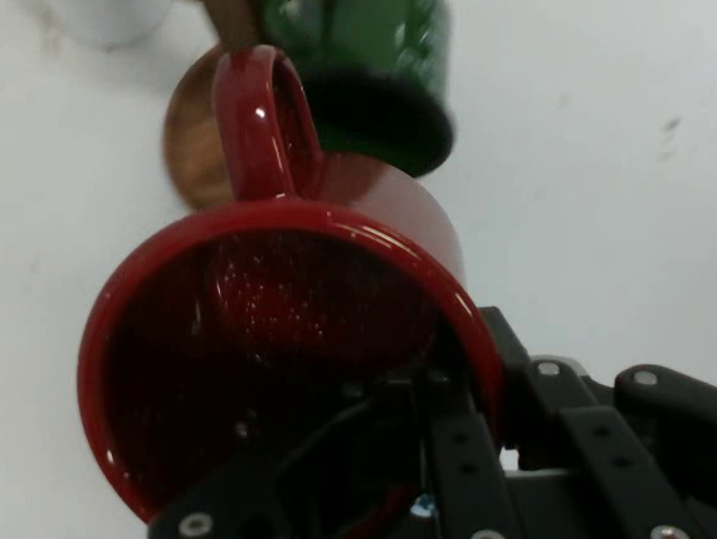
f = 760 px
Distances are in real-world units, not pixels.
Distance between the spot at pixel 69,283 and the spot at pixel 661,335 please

321 mm

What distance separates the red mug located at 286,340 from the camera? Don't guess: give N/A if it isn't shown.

220 mm

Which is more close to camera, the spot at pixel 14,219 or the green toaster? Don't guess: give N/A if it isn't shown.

N/A

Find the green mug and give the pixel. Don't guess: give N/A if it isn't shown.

372,49

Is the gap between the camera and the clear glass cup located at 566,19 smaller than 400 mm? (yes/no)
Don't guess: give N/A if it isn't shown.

N/A

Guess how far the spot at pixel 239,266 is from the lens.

211 mm

